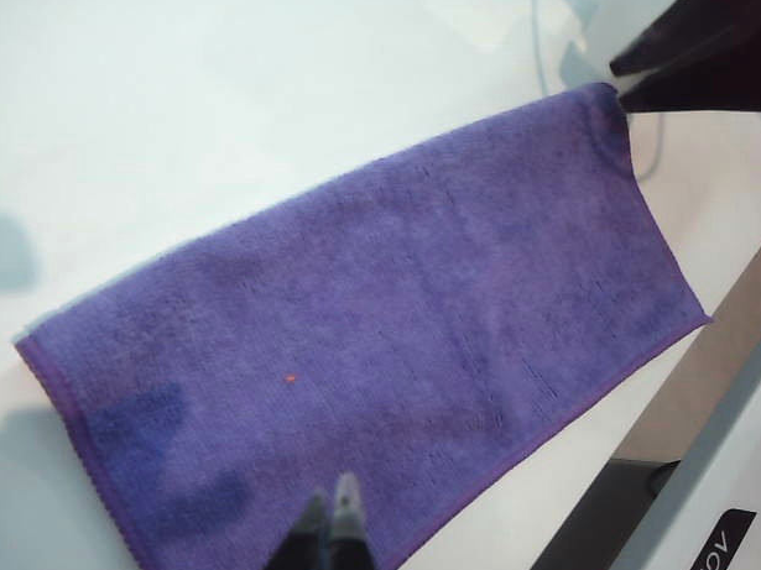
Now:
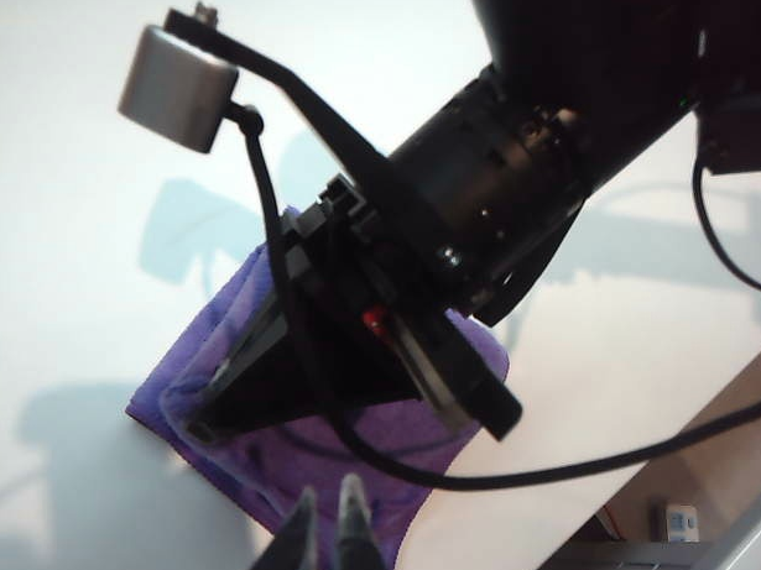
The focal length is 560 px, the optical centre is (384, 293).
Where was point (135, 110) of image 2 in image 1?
moved
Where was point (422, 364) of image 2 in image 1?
moved
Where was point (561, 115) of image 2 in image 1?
moved
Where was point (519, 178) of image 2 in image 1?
moved
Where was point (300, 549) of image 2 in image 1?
on the gripper
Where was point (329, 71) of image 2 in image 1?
out of view
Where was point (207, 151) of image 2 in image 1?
moved
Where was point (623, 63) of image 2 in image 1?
moved
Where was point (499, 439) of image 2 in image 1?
moved
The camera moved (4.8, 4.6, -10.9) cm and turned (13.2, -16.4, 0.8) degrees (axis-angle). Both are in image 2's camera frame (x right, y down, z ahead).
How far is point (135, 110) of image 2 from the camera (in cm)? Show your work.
Match in image 1: it moved, so can't triangulate
Estimated depth ≈ 15.1 cm
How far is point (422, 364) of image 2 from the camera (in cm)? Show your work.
Match in image 1: it moved, so can't triangulate
Estimated depth ≈ 14.2 cm
